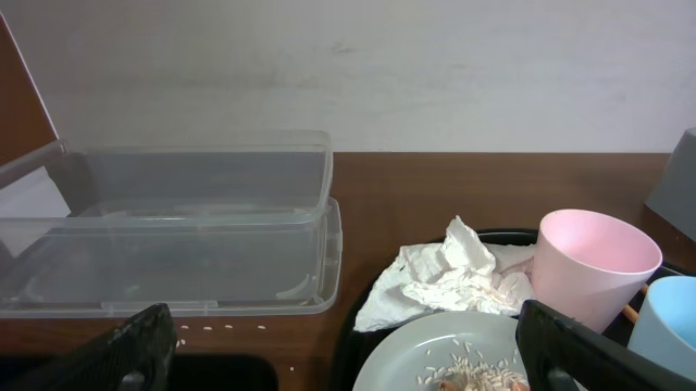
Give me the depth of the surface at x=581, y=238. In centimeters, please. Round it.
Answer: I'd estimate 29 centimeters.
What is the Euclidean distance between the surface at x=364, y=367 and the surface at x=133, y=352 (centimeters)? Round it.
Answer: About 20 centimeters, straight-line.
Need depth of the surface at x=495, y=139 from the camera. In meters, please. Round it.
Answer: Close to 0.61 meters.
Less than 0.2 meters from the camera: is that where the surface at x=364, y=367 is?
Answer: no
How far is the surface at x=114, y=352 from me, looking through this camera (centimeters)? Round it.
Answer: About 7 centimeters from the camera.
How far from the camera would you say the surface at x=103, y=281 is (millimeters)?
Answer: It's roughly 313 millimeters from the lens.
